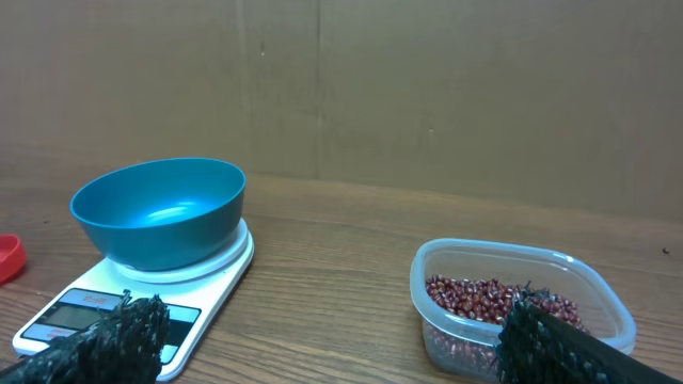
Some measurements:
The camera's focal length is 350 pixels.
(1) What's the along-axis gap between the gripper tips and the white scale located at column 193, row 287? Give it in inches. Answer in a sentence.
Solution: The forward offset of the white scale from the gripper's fingertips along the tool axis is 7.8 inches.
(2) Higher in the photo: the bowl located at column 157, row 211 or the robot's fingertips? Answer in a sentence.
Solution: The bowl located at column 157, row 211 is higher in the photo.
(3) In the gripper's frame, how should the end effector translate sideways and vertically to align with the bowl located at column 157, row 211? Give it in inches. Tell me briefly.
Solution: Go 8.9 inches to the left and 5.1 inches down.
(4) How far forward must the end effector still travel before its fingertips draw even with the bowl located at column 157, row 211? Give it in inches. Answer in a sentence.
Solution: Projected onto the approach axis, the distance from the fingertips to the bowl located at column 157, row 211 comes to 11.9 inches.
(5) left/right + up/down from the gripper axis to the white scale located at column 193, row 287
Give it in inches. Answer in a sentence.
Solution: Move the gripper 5.7 inches to the left and 6.2 inches down.
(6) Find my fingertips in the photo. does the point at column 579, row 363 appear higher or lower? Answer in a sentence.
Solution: In the photo, the point at column 579, row 363 appears lower than the fingertips.
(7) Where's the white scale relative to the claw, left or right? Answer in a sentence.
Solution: In the photo, the white scale is found to the left of the gripper.
